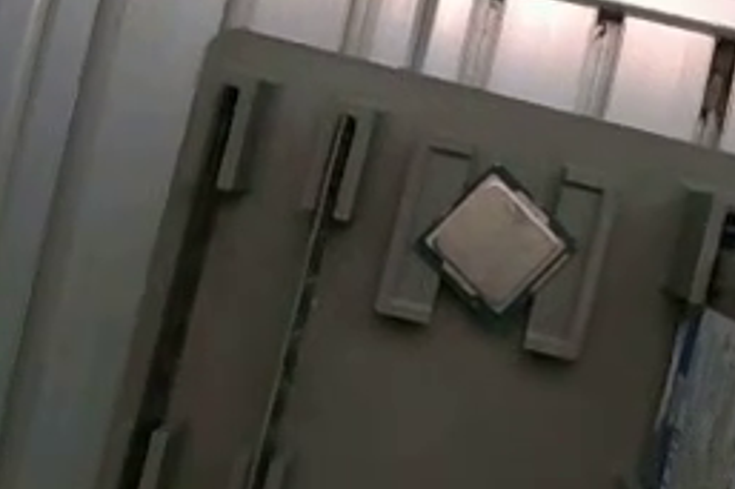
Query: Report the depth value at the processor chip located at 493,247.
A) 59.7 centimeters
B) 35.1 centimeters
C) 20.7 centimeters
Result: B)
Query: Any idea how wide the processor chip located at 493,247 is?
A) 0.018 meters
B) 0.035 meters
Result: B)
